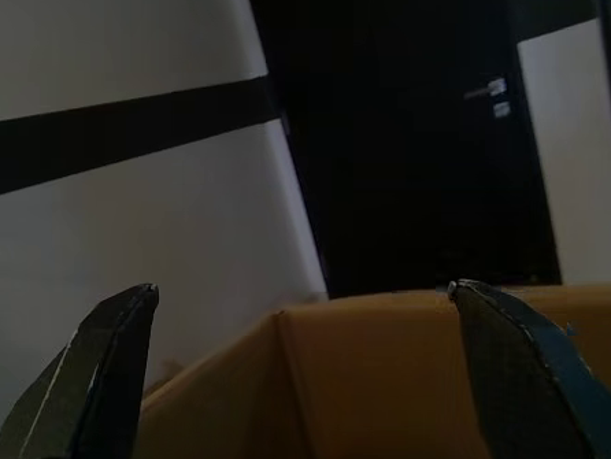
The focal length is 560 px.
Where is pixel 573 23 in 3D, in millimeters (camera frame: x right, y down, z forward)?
(479, -370, 1030)

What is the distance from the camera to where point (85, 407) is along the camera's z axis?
0.070 metres

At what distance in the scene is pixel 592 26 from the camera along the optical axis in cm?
102.2

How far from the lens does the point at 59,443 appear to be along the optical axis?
66mm

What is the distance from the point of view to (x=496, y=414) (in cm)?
9.0

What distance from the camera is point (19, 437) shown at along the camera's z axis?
0.220 ft

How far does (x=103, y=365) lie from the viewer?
7.8cm

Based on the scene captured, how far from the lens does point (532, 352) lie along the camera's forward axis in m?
0.084

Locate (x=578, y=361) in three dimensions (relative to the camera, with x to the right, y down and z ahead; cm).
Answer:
(3.9, 1.9, 8.3)

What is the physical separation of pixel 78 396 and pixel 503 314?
6.7 centimetres

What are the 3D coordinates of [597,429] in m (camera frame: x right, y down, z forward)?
(0.035, 0.024, 0.070)

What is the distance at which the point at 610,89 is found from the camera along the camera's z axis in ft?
3.418

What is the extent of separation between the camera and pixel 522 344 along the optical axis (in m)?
0.087
